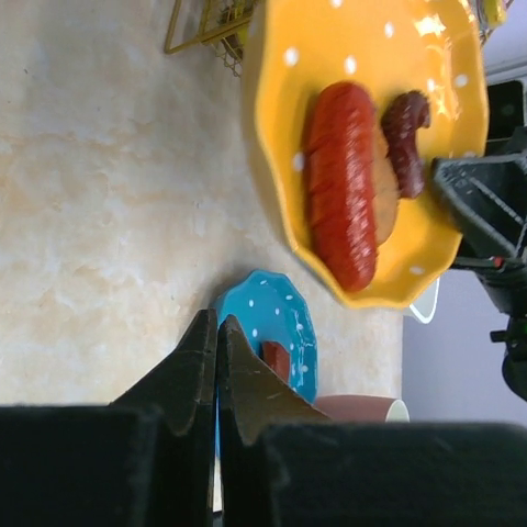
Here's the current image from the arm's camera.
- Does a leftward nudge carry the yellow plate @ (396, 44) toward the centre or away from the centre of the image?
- toward the centre
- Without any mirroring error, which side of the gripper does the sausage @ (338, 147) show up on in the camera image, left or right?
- right
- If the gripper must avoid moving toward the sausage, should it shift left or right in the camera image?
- left
